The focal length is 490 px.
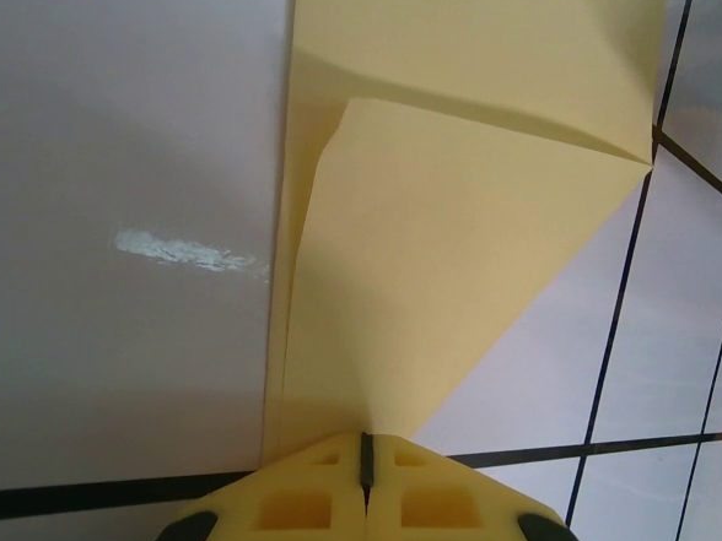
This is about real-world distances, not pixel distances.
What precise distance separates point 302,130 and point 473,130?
0.131 feet

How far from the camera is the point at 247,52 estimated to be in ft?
0.240

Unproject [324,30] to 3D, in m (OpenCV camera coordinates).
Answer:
(-0.006, -0.039, 0.080)

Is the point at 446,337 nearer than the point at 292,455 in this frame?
No

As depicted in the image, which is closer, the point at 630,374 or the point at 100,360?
the point at 100,360

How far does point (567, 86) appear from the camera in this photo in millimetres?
119

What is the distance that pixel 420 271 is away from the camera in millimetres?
98

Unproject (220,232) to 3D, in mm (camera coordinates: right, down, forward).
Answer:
(-21, -6, 74)

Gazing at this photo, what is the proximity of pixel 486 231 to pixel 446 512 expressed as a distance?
0.060m

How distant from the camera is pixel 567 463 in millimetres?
144

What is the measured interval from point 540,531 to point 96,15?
8.5cm

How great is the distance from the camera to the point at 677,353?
180 mm

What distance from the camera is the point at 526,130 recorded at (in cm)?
11.1

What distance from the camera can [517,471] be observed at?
129 millimetres

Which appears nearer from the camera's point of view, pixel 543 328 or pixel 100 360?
pixel 100 360

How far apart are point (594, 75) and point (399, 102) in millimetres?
66

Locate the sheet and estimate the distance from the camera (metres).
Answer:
(461, 231), 0.103 metres

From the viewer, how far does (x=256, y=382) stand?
80 millimetres
